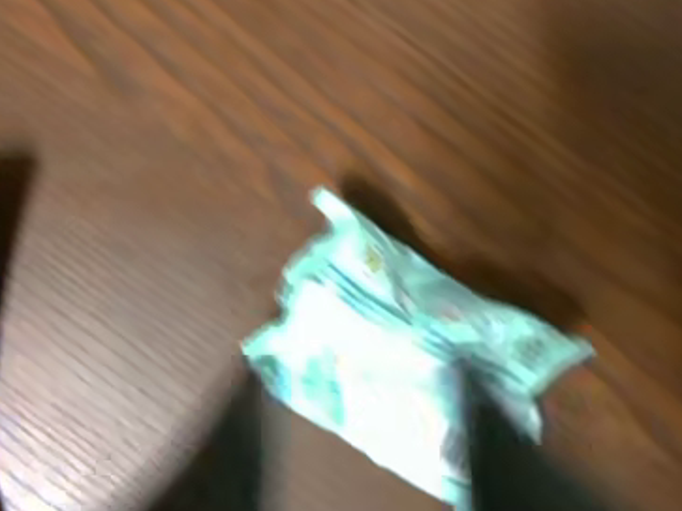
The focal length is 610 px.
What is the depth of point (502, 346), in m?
0.214
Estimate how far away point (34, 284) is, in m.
0.234
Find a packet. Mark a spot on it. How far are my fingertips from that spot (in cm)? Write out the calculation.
Where the fingertips would meet: pixel (344, 403), depth ≈ 9.5 cm
Packet: pixel (371, 344), depth ≈ 20.7 cm
Ahead = object depth - fingertip depth = 20.7 - 9.5 = 11.2 cm
Right of the fingertips ≈ 0.9 cm
Down from the fingertips ≈ 2.1 cm
Total distance = √(ahead² + right² + down²) = √(11.2² + 0.9² + 2.1²) = 11.4 cm
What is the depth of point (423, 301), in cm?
21.2
